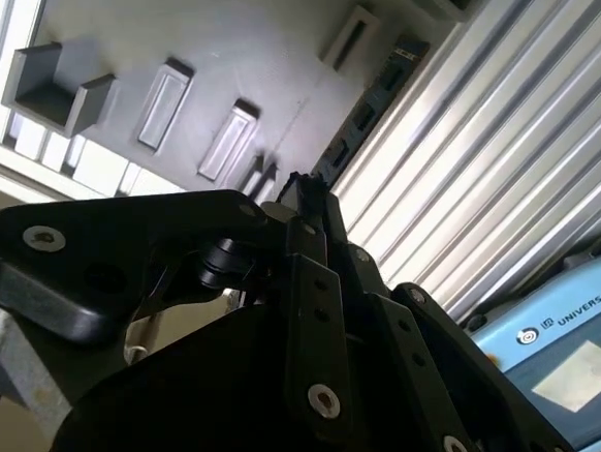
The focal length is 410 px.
In terms of distance to the camera, which is greater: the spot at (85, 310) or the spot at (13, 40)?
The spot at (13, 40).

For the spot at (124, 157) and the spot at (17, 65), how much farther from the camera is the first?
About 0.064 meters.

Can you see whether the spot at (371, 3) or the spot at (407, 264) is farther from the camera?
The spot at (407, 264).

the depth at the spot at (104, 220)?
About 0.081 meters.

